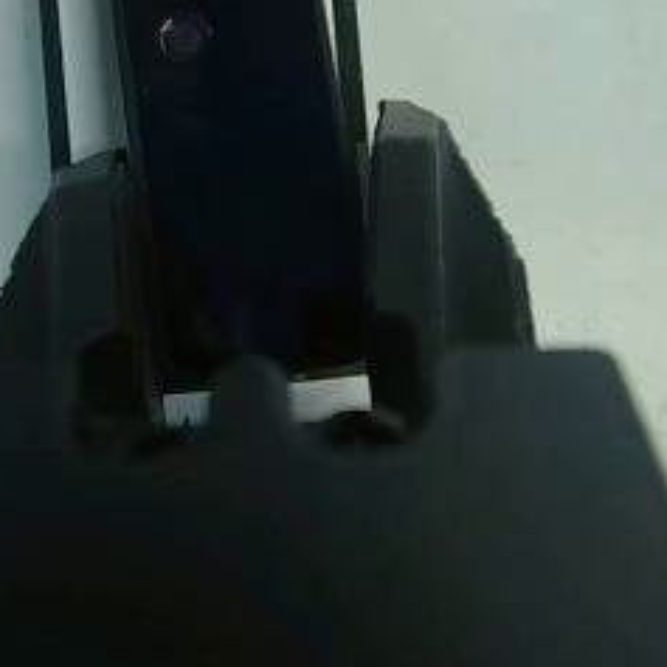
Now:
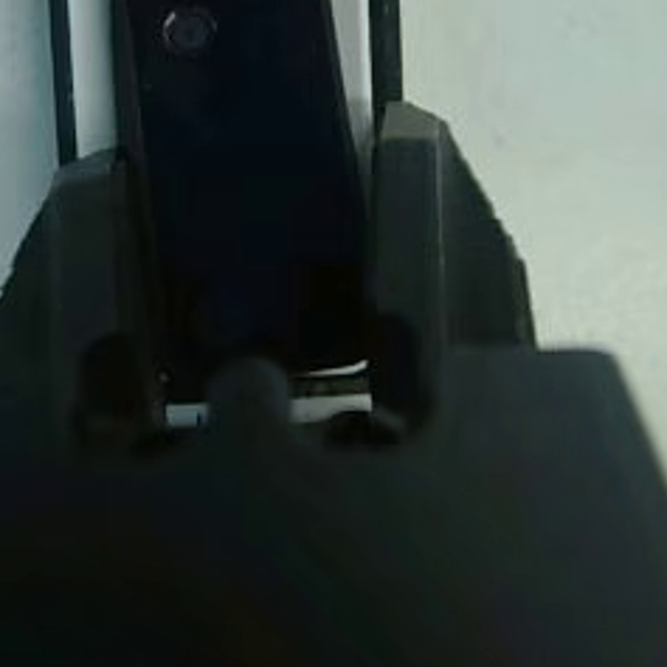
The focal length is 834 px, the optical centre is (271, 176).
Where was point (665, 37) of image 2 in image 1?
[613, 48]
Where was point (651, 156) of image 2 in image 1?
[607, 159]
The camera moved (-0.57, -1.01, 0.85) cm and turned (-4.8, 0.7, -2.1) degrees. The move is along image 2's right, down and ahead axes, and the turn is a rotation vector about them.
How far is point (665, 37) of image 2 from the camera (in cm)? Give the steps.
In image 1: (613, 48)
Lens distortion: small
Corrected for the turn = (613, 48) rotated by (4.8, -0.7, 2.1) degrees = (612, -11)
Disparity in x = 612 − 665 = -53 px
Pixels from centre = 612 − 271 = 341 px
Depth = (focal length × move right − pixels from centre × move ahead) ÷ disparity = (834 × (-0.57) − 341 × 0.85) ÷ (-53) = (-475.38 − 289.85) ÷ (-53) = -765.23 ÷ (-53) = 14.4 cm
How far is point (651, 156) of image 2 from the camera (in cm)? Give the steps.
In image 1: (607, 159)
Lens distortion: small
Corrected for the turn = (607, 159) rotated by (4.8, -0.7, 2.1) degrees = (598, 101)
Disparity in y = 101 − 156 = -55 px
Pixels from centre = 101 − 176 = -75 px
Depth = (focal length × move down − pixels from centre × move ahead) ÷ disparity = (834 × (-1.01) − (-75) × 0.85) ÷ (-55) = (-842.34 − (-63.75)) ÷ (-55) = -778.59 ÷ (-55) = 14.2 cm
